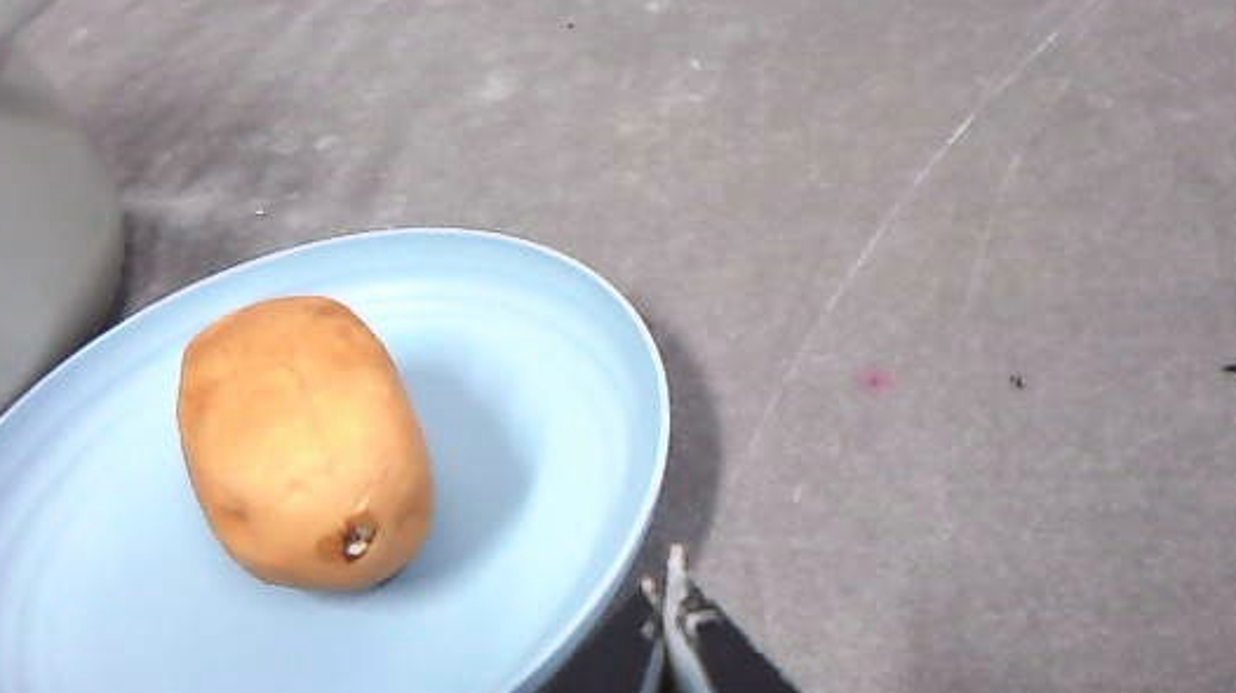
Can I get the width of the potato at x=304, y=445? 2.0 inches
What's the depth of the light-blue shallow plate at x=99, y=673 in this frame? 10.3 inches
